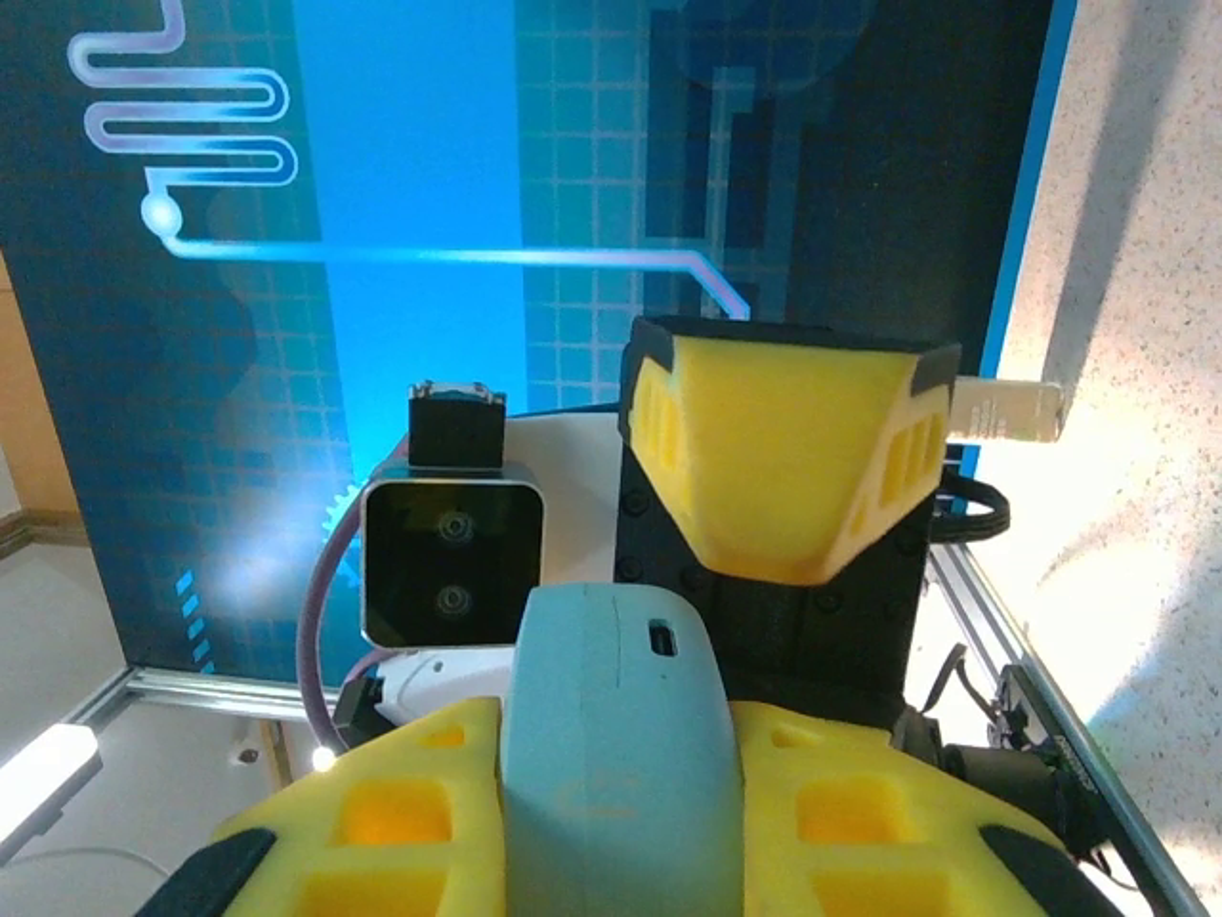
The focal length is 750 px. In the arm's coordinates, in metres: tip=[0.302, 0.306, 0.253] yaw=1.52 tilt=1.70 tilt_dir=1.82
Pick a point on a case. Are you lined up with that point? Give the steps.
Case: pixel (621, 726)
Where the gripper would land if it went straight down: right of the picture
Error right in the picture: about -0.007 m
Error up in the picture: about -0.018 m
Picture right, in the arm's axes = (cos(yaw), sin(yaw)) = (cos(1.52), sin(1.52)) = (0.051, 0.999)
Picture up, in the arm's axes = (-sin(yaw), cos(yaw)) = (-0.999, 0.051)
Move = error right * picture right + error up * picture up = -0.007 * (0.051, 0.999) + (-0.018) * (-0.999, 0.051) = (0.018, -0.008) m
Target = tip + move = (0.302, 0.306) + (0.018, -0.008) = (0.320, 0.298) m
Distance to move = sqrt(0.018^2 + (-0.008)^2) = 0.01970 m
Lined up (within 0.02 m)? 0.01970 < 0.02, so yes
